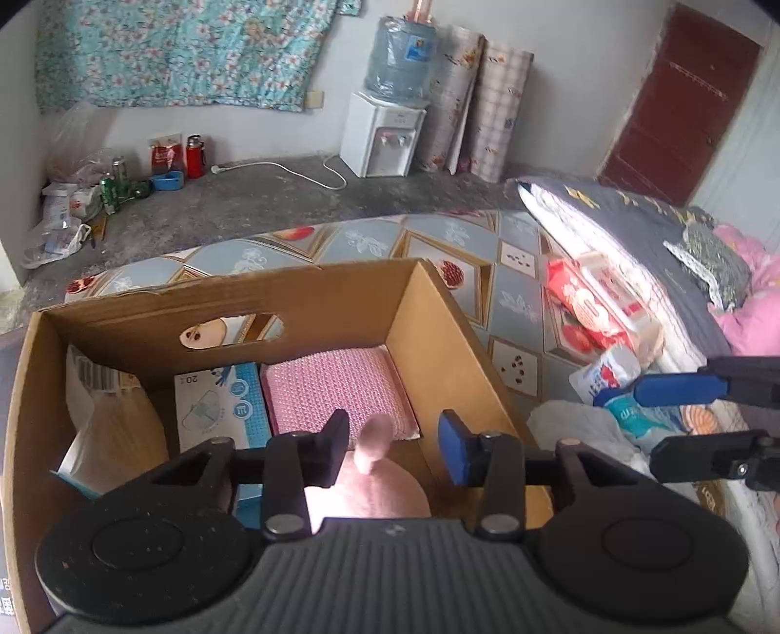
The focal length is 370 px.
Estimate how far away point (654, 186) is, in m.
2.22
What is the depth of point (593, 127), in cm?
217.2
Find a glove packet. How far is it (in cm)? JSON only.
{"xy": [220, 405], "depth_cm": 24.9}
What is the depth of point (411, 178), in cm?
170.9
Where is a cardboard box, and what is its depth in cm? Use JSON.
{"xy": [439, 337], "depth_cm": 24.7}
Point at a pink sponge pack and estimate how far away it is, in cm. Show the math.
Position in the image: (337, 386)
Edges: (267, 404), (406, 392)
Span in pixels = √((406 - 267)² + (404 - 392)²) = 140 px
Real span ≈ 11.0 cm
Distance from the camera = focal length × real span / span in pixels = 370 × 11.0 / 140 = 29.1 cm
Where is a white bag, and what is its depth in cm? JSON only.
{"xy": [107, 420], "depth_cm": 16.9}
